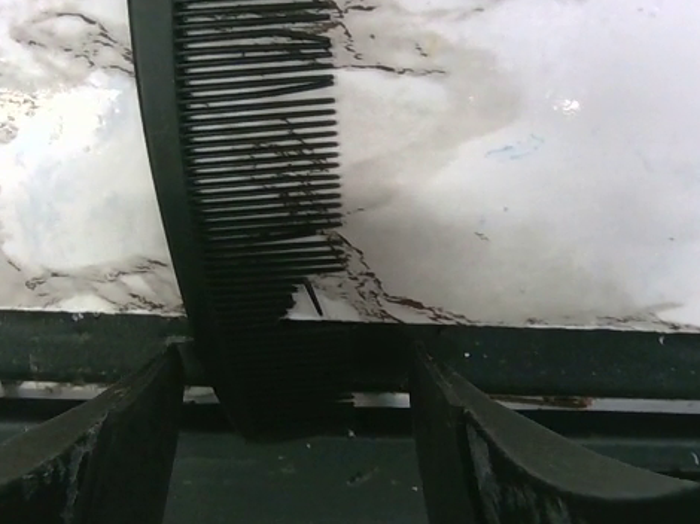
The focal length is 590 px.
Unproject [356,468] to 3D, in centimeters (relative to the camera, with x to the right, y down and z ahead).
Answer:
(0.2, 5.6, 15.7)

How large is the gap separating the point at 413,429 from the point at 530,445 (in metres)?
0.067

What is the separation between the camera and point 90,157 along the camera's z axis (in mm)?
112

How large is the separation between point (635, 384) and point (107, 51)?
0.149 metres

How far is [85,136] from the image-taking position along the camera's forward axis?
0.362 feet

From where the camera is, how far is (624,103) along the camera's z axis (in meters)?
0.113

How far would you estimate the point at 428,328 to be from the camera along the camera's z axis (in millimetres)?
147

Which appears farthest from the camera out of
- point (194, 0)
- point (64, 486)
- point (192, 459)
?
point (192, 459)

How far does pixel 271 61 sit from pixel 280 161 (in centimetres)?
1.8

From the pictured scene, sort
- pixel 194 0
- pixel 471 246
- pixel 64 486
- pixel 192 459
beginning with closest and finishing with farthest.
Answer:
1. pixel 64 486
2. pixel 194 0
3. pixel 471 246
4. pixel 192 459

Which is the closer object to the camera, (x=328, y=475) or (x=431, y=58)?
(x=431, y=58)

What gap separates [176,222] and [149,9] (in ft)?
0.130

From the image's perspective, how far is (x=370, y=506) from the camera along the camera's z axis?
164 mm

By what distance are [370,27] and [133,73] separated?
4.3 cm

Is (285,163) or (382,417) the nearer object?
(285,163)

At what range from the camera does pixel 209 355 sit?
5.29 inches

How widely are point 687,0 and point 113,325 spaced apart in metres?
0.138

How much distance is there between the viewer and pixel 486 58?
108 mm

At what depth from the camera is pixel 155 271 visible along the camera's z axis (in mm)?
125

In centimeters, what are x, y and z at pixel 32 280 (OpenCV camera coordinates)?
(-7.0, 0.4, 12.4)

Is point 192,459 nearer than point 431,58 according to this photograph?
No

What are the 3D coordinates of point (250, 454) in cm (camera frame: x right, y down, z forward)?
(-2.6, 5.2, 15.3)

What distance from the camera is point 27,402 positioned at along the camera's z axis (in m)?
0.148
